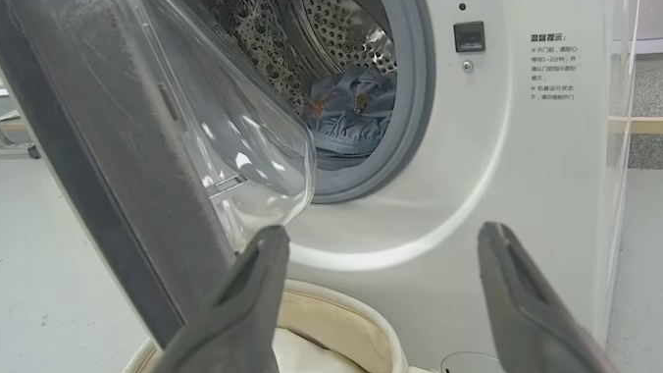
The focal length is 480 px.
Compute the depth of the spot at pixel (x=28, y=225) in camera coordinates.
That's 129.3 centimeters.
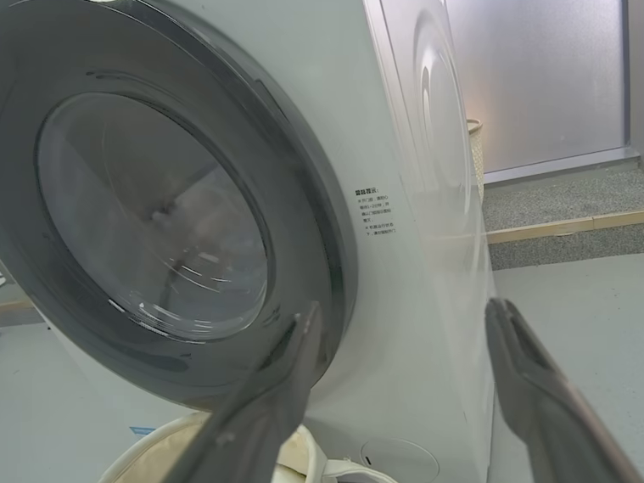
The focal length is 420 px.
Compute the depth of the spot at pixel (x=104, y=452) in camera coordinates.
That's 87.2 centimeters.
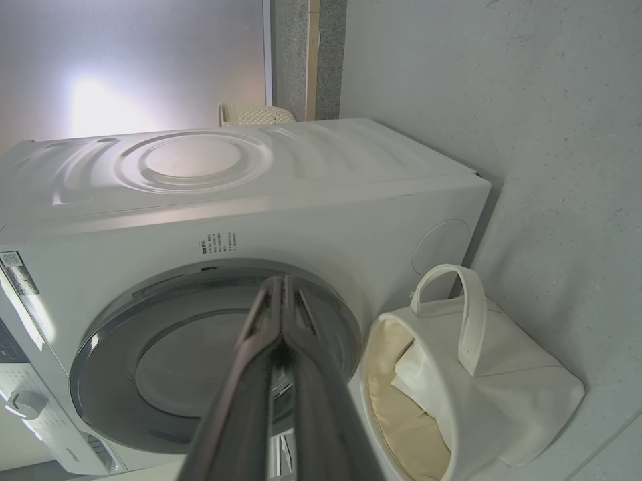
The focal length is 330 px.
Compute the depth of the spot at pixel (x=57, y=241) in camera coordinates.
That's 31.8 centimeters.
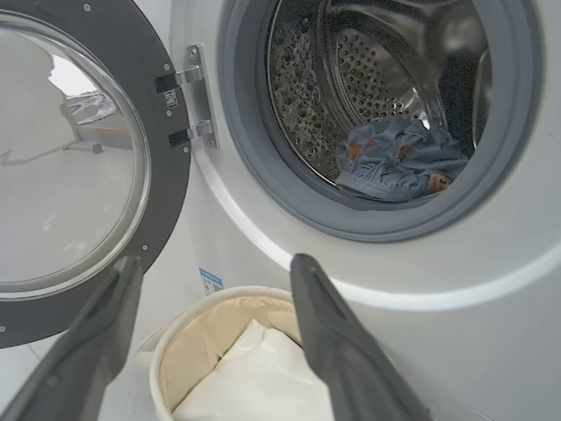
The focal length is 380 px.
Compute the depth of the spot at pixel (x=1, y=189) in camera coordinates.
That's 33.3 centimeters.
